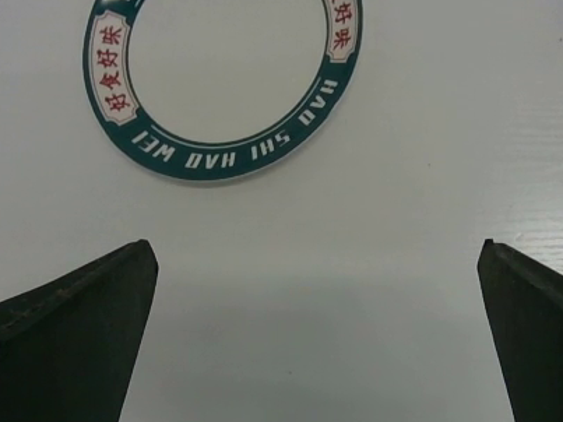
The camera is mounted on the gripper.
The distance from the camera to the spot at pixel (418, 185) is 12 inches.
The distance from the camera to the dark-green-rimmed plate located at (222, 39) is 14 inches.
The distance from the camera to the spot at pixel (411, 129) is 12 inches.
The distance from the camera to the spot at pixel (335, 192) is 12 inches.
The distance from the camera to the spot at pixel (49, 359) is 4 inches.
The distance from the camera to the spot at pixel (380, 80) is 12 inches.
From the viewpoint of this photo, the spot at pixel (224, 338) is 13 inches away.
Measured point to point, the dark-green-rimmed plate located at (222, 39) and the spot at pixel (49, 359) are 11 inches apart.
